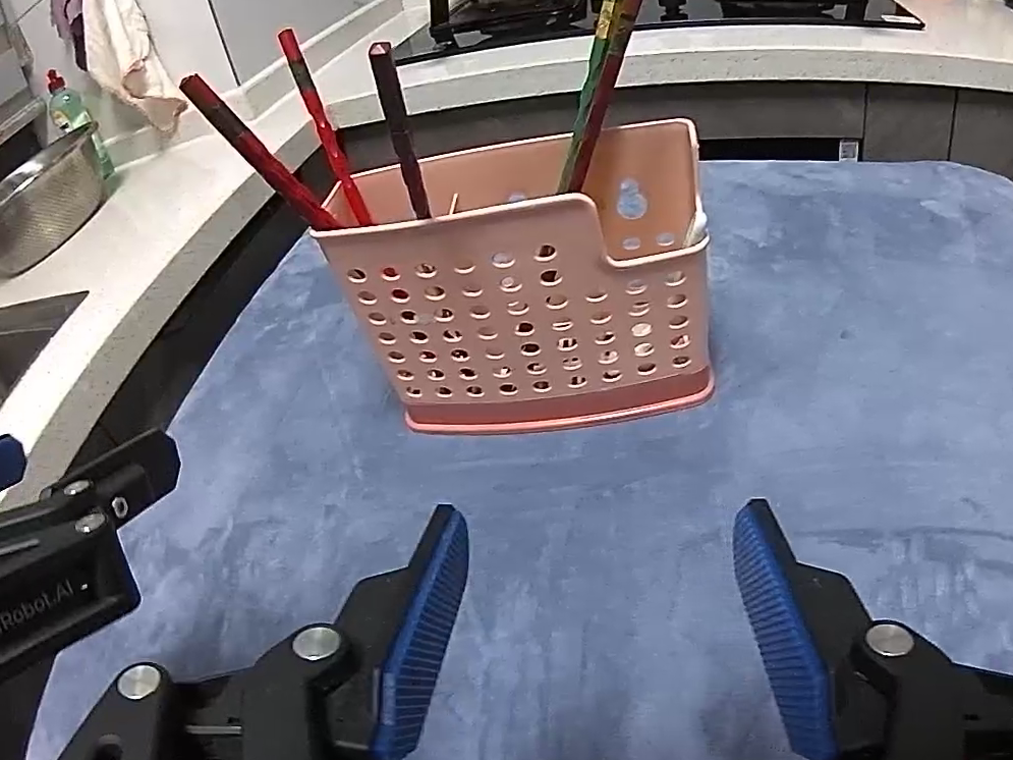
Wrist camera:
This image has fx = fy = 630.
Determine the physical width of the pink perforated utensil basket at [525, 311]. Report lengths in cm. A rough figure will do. ~18 centimeters
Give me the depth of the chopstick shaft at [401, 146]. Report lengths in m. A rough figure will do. ~0.22 meters
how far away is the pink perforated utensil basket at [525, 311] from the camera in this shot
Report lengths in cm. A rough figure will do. ~30 centimeters
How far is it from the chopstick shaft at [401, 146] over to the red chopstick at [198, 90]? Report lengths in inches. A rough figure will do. ~4 inches
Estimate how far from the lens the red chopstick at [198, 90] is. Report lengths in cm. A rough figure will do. ~21 centimeters
